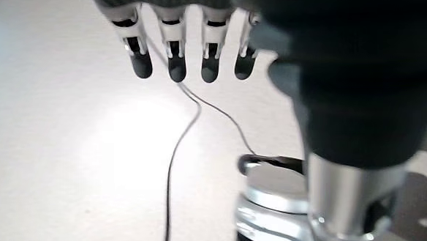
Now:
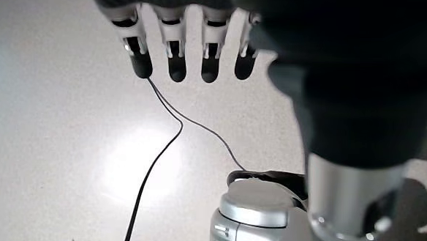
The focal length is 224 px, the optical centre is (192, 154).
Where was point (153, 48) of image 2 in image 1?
hidden
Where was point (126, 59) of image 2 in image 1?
hidden
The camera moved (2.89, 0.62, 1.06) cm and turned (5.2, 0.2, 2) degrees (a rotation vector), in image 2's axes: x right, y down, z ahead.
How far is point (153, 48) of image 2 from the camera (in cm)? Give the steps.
In image 1: hidden, so can't triangulate
Estimated depth ≈ 73.9 cm
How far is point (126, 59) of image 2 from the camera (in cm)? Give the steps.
In image 1: hidden, so can't triangulate
Estimated depth ≈ 71.7 cm
